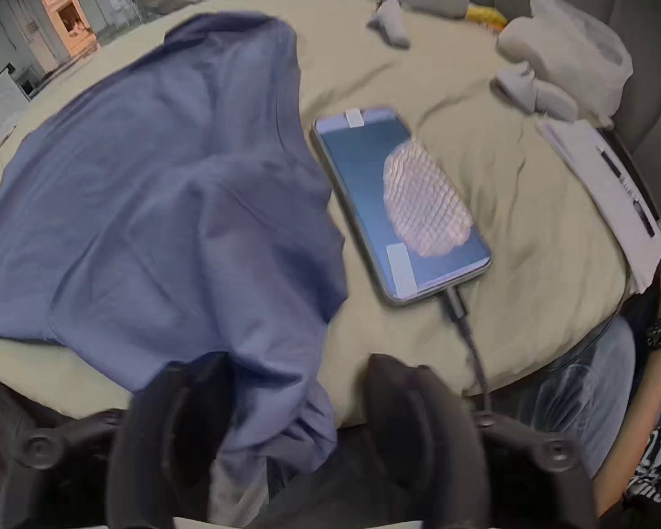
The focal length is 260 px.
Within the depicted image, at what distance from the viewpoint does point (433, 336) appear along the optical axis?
12.2 centimetres

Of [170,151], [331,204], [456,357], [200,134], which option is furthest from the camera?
[170,151]

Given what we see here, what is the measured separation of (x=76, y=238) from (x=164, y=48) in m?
0.30

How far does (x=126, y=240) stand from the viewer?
0.18 m

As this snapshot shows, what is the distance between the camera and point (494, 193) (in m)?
0.15

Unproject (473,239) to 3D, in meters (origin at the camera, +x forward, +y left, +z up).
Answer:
(0.136, -0.084, 0.013)

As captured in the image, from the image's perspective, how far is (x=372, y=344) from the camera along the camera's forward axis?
0.12 metres

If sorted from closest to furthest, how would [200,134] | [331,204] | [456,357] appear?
[456,357] → [331,204] → [200,134]

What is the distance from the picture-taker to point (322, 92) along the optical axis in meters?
0.19

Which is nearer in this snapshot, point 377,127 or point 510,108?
point 377,127

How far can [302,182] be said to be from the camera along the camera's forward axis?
16.6cm

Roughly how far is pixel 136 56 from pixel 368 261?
58.5 cm

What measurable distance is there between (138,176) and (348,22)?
14.70 inches

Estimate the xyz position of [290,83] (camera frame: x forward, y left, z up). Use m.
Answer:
(0.192, 0.033, 0.164)

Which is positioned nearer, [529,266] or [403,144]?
[529,266]

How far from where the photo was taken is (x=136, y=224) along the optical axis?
187 mm

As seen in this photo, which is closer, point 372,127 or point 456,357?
point 456,357

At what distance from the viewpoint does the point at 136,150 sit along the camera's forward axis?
0.23 meters

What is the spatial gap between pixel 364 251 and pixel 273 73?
19.1cm

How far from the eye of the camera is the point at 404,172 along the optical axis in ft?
0.51

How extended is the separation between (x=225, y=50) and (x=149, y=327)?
1.052 ft

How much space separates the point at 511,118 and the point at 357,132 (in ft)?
0.58

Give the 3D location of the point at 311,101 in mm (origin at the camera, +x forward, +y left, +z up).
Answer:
(187, 13, 136)
